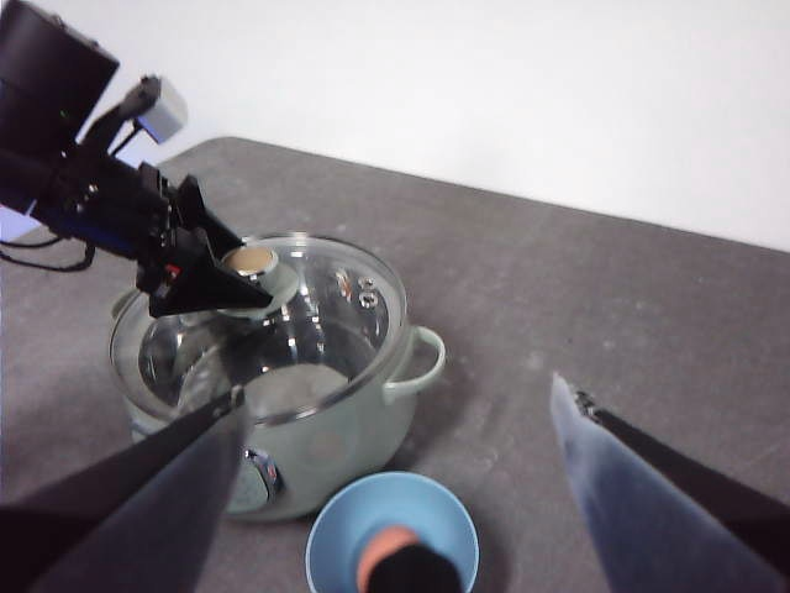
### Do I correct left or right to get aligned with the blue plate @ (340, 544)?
left

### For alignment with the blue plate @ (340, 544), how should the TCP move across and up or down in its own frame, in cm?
left 4.8; down 25.3

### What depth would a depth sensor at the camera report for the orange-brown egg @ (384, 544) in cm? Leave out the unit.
41.0

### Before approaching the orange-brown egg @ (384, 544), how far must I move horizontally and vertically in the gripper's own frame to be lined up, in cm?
left 1.4; down 24.6

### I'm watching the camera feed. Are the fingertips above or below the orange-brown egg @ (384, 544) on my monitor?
above

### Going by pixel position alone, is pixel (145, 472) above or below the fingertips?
below

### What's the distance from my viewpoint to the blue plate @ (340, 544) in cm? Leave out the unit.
41.8

